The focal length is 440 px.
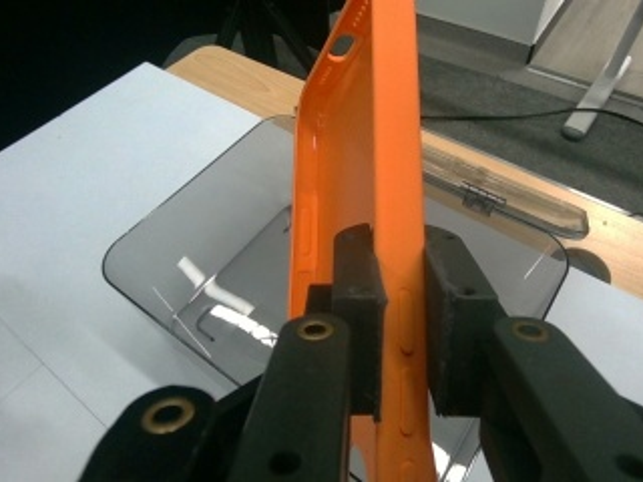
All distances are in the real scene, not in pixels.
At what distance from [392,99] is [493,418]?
0.070 m

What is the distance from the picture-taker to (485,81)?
1.508 meters

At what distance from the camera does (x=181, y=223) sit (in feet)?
1.002

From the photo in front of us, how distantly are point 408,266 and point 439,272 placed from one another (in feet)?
0.034

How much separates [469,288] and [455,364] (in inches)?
0.53

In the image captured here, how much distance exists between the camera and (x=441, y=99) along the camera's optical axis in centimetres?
147.2

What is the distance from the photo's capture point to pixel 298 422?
0.052 meters

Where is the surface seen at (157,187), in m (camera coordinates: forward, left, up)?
(0.434, 0.157, 0.051)

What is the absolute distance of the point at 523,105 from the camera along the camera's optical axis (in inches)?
55.95

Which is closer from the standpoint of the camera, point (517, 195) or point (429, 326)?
point (429, 326)

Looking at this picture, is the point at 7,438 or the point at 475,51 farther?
the point at 475,51

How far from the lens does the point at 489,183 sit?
15.95 inches

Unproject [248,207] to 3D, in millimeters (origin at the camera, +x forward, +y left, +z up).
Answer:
(358, 58, 27)

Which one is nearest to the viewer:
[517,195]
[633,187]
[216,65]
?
[517,195]

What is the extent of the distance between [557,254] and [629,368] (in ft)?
0.381

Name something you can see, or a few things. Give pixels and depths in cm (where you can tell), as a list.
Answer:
- case [360,141]
- box [220,292]: 35.6 cm

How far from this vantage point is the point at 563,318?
316mm

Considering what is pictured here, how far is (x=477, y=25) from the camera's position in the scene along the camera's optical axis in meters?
1.549
